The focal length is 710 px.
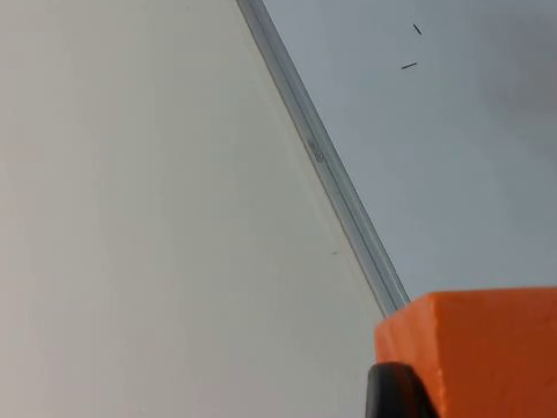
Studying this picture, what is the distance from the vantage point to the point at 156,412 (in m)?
0.404

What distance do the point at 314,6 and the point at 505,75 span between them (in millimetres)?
165

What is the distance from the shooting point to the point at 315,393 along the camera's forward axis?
410 millimetres

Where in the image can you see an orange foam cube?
(547, 374)

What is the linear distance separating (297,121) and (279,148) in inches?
1.06

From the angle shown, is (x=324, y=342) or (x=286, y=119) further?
(x=286, y=119)

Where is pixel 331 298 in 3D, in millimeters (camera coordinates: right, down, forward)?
(33, 56, 444)

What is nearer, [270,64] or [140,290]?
[140,290]

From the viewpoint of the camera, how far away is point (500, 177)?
1.607 feet

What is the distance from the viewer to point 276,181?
0.496 meters

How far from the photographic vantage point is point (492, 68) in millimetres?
549

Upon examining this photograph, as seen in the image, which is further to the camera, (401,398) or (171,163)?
(171,163)

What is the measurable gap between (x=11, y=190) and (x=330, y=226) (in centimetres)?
21.7

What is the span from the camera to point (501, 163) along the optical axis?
1.630 ft

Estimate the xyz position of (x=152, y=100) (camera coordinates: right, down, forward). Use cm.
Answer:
(-9.5, -8.2, 53.9)

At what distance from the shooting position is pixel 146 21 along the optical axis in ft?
1.931

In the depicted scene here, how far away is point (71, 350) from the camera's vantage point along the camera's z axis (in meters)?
0.425

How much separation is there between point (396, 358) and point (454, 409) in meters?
0.030
